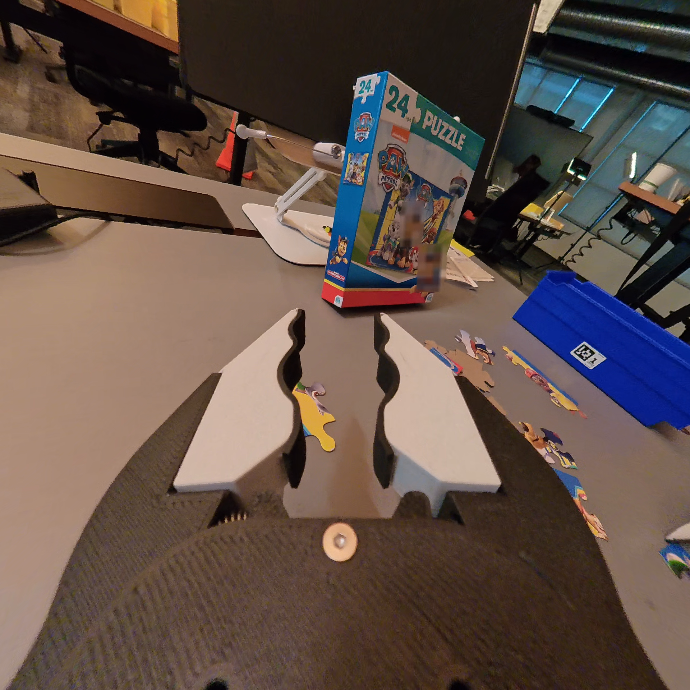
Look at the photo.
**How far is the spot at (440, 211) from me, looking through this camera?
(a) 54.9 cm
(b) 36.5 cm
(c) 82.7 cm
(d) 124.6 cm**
b

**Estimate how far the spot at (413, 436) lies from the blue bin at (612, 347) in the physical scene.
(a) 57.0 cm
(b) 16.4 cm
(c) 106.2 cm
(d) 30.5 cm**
a

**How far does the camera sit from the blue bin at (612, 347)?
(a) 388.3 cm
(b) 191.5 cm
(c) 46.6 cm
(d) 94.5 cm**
c

